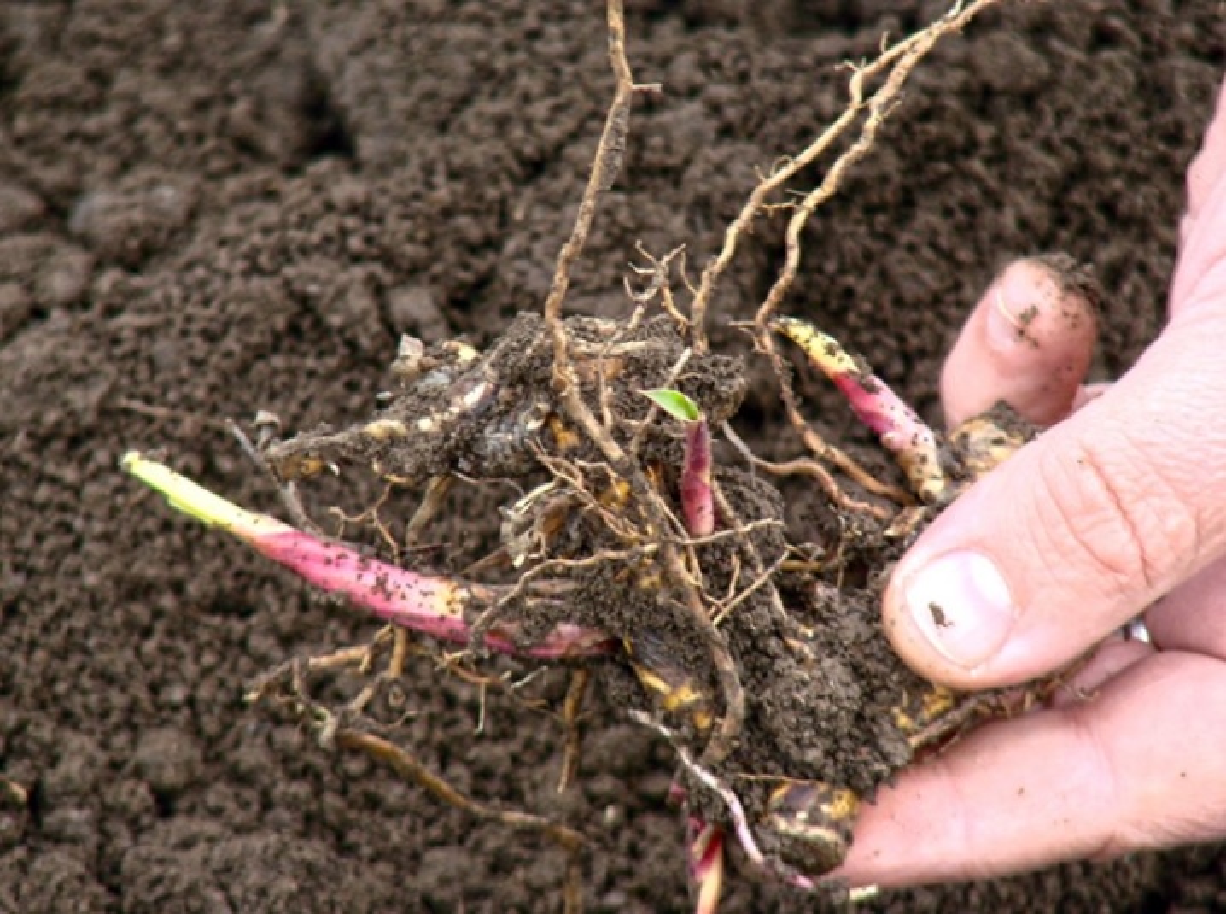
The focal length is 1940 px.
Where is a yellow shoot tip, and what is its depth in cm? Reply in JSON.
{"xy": [200, 499], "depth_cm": 25.7}
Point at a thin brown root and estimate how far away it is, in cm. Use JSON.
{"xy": [453, 793], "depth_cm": 28.2}
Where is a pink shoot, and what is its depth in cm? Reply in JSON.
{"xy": [364, 574], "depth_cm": 25.9}
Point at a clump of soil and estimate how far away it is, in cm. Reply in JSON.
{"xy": [641, 595], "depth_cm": 25.7}
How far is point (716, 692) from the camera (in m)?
0.260
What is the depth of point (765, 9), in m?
0.351
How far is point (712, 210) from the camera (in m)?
0.326
